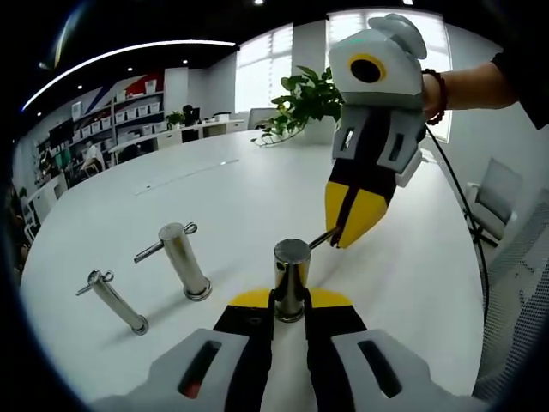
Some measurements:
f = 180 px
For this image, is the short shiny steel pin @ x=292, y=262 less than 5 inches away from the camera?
Yes
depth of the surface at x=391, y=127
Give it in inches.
4.6 inches
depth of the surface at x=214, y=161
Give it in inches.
18.4 inches
